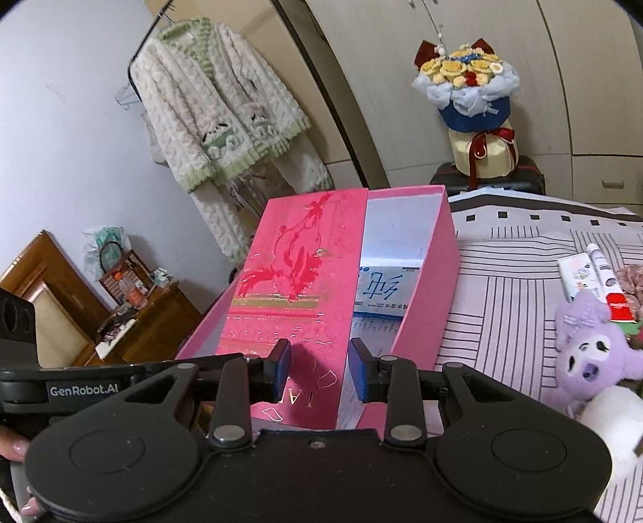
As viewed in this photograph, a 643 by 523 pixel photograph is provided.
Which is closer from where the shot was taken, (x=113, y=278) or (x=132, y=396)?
(x=132, y=396)

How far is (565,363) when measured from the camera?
0.603 ft

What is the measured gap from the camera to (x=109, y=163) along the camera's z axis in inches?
44.76

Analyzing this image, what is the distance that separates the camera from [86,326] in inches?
43.83

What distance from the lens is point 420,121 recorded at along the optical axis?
860 millimetres

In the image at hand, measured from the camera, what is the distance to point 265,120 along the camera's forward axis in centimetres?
102.5

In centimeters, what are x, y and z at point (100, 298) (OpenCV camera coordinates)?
(-107.4, 9.2, 119.7)

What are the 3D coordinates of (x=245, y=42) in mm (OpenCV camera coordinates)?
(-279, -926, 870)

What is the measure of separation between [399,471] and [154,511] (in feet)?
0.14

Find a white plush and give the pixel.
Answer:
(615,419)

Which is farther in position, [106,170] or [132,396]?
[106,170]

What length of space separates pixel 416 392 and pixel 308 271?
0.394 feet

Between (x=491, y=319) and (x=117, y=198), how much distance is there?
1.56 meters

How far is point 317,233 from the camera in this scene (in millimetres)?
196

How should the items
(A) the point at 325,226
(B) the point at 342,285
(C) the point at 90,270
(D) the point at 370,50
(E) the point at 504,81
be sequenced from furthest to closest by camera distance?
(C) the point at 90,270 → (D) the point at 370,50 → (E) the point at 504,81 → (A) the point at 325,226 → (B) the point at 342,285

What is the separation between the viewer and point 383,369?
0.328 ft

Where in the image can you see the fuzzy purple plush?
(591,358)

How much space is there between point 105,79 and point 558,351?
6.175ft

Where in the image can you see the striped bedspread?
(519, 298)

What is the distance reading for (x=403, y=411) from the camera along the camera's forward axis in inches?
2.57
